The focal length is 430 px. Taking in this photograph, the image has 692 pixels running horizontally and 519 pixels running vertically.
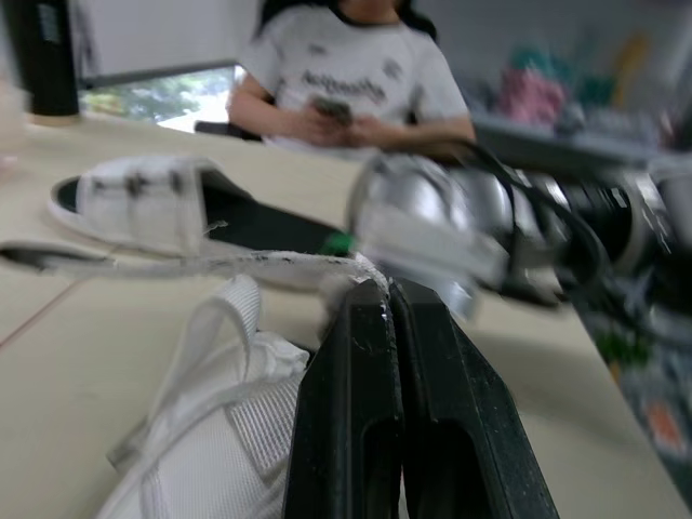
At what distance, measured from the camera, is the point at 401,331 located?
73mm

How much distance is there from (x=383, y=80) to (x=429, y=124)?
0.151 metres

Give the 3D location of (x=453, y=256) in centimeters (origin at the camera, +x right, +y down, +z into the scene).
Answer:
(4.2, -0.1, 16.4)

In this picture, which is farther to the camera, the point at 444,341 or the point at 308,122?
the point at 308,122

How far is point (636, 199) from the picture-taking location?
246 mm

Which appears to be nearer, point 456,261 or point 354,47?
point 456,261

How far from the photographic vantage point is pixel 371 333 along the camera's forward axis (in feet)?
0.228

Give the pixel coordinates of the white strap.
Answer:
[217,263]

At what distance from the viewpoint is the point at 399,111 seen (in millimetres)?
1014

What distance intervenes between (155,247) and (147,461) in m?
0.213

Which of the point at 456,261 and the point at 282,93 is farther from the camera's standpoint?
the point at 282,93

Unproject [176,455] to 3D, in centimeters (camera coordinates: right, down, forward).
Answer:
(-5.9, 6.9, 14.8)

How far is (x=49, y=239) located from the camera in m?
0.333

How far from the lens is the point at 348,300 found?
0.256ft

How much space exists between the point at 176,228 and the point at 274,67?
82.0 centimetres

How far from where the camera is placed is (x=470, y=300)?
17.0cm

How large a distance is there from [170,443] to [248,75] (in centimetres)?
99.6

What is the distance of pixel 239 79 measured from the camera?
3.288 ft
